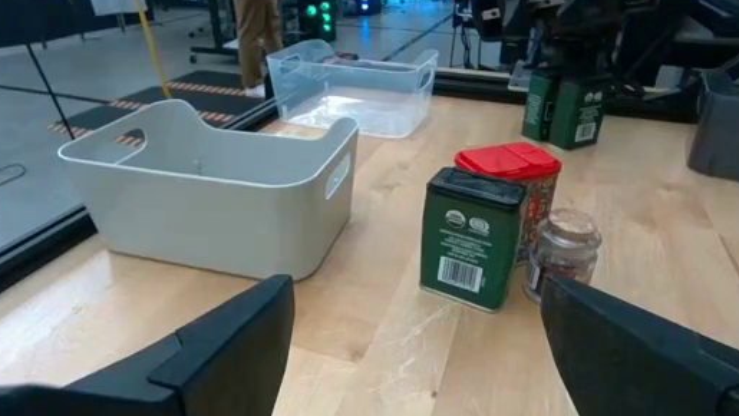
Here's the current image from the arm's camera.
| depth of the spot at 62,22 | 4.686 metres |
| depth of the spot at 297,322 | 0.293 metres |
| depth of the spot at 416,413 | 0.235 metres |
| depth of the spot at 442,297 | 0.314 metres |
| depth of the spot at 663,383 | 0.066 metres |
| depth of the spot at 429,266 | 0.310 metres |
